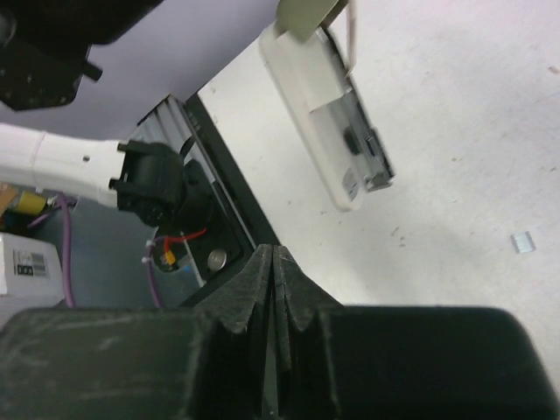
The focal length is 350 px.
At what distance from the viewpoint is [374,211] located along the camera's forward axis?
38.7 cm

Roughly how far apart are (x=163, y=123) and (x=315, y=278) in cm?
43.4

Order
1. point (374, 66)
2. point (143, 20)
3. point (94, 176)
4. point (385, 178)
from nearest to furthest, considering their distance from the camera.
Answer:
point (385, 178), point (94, 176), point (374, 66), point (143, 20)

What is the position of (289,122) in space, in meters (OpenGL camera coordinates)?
(0.016, 0.125, -0.498)

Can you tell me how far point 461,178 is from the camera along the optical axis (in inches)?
13.94

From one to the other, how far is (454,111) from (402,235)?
0.509 feet

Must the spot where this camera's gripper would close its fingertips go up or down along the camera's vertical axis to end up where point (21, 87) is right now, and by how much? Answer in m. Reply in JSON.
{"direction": "up", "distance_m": 0.095}

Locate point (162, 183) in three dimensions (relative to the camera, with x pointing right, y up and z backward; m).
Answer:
(-0.132, 0.029, -0.393)

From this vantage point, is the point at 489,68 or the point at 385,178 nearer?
the point at 385,178

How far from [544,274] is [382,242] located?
14.1 cm

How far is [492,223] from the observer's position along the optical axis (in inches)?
12.82

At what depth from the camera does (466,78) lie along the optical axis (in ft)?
1.28

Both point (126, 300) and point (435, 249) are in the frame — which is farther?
point (126, 300)

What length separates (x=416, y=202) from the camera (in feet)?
1.21

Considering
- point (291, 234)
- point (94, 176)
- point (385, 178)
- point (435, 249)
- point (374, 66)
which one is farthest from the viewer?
point (374, 66)

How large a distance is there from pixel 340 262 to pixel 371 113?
0.637 feet

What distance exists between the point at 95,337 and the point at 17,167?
16.02 inches

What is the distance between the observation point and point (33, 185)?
36.9 cm

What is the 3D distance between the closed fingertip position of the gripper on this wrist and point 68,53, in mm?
173

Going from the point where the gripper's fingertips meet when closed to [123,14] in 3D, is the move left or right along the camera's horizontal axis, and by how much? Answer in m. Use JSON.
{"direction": "left", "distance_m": 0.079}

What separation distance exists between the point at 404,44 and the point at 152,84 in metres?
0.45

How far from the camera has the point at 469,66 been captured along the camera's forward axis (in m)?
0.40

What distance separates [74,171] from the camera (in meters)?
0.36

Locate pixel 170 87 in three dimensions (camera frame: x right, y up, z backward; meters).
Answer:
(-0.210, 0.237, -0.667)

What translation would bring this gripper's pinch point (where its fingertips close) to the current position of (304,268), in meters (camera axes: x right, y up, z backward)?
(0.033, -0.050, -0.253)

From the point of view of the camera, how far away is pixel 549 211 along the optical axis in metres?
0.31
